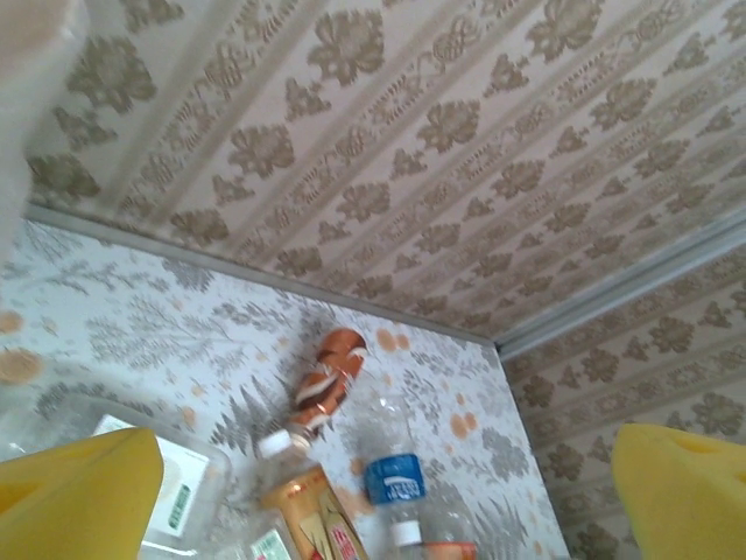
### For the orange-brown bottle at (296, 489) to come in line with the fixed gripper, does it have to move right? (yes/no)
Yes.

### Which side of the frame must the orange label at (319, 525) be shifted toward so it is in line with the gripper?
Right.

### In the camera frame, which vertical direction should the end effector take to avoid the orange-brown bottle at (296, 489): down or up?
Up.

